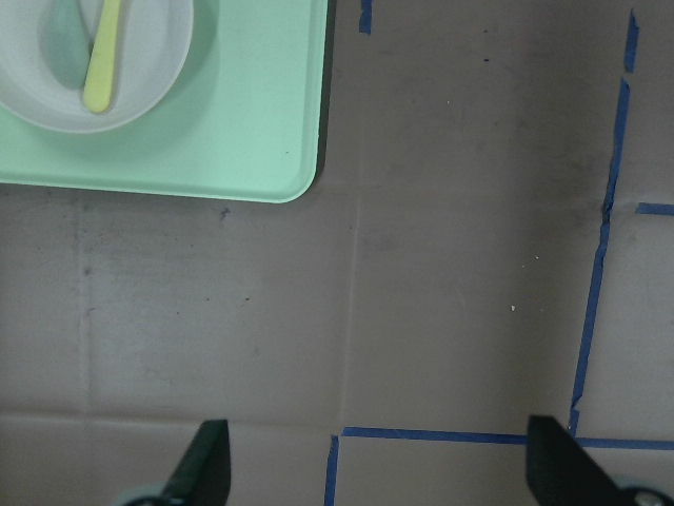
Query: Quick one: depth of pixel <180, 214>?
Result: About 0.443m.
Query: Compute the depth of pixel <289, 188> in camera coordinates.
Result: About 0.440m.
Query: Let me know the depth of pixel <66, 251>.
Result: About 0.446m.
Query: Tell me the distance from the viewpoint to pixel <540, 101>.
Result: About 0.435m.
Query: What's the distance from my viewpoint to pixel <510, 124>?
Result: About 0.438m.
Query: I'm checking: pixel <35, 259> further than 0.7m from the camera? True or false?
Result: False.
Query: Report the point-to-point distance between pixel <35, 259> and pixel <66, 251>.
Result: About 0.031m.
